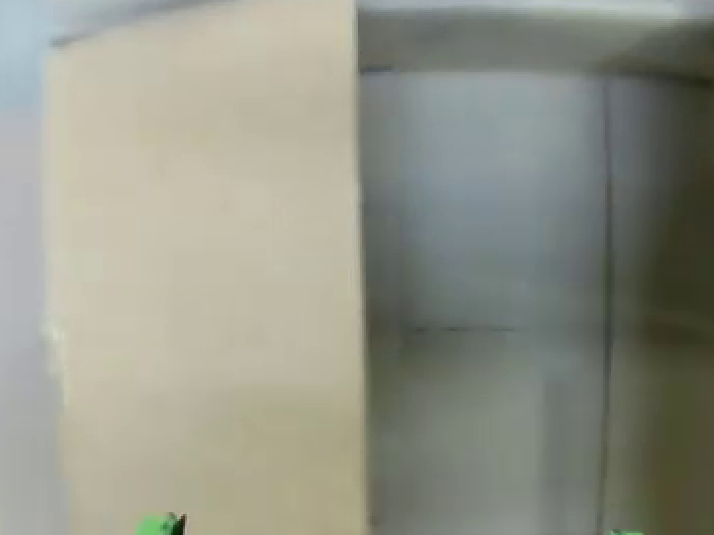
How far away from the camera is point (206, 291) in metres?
0.23

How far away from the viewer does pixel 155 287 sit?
23.9 cm

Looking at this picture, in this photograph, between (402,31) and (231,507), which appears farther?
(402,31)

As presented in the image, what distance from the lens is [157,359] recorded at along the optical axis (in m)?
0.24

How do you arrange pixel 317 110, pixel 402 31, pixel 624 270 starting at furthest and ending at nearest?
pixel 624 270
pixel 402 31
pixel 317 110

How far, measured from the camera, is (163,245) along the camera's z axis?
23.7cm

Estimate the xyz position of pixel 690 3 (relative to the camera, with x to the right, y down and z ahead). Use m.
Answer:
(0.116, -0.095, 0.234)

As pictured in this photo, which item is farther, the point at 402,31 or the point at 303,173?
the point at 402,31

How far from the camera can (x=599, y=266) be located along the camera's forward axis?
346 mm

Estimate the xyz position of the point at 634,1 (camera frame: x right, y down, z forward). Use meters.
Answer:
(0.096, -0.095, 0.238)

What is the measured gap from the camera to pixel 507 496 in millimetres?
351

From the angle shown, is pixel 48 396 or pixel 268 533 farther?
pixel 48 396

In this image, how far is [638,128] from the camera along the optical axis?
0.34 m

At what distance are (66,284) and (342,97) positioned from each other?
0.399 ft

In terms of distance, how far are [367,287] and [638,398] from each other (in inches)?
5.67

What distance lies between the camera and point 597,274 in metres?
0.35

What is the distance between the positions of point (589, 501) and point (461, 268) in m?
0.13

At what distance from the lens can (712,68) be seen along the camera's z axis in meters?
0.31

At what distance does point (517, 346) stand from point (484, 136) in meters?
0.10

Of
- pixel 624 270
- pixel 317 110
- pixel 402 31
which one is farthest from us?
pixel 624 270

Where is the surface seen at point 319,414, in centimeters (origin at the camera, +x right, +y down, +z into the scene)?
(-1.1, 4.3, 21.7)

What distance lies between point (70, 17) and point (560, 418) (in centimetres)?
28.0

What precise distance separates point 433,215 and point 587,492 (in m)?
0.16
